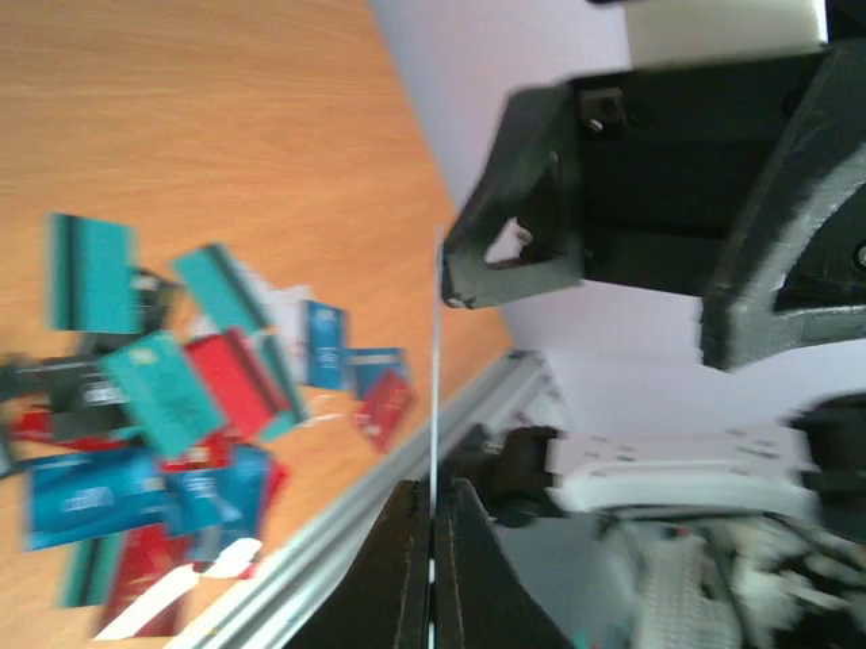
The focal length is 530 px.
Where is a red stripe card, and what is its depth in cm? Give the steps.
Pixel: (241, 386)
Endpoints: (209, 337), (266, 424)
Apparent size = sqrt((266 - 209)^2 + (424 - 337)^2) = 104 px
Real size: about 8.6 cm
Depth = focal length * real size / apparent size = 530 * 8.6 / 104 = 43.8 cm
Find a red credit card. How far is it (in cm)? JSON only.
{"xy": [389, 399], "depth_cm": 56.3}
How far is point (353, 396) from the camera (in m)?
0.528
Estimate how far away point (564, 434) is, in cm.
50.3
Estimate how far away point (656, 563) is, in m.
0.913
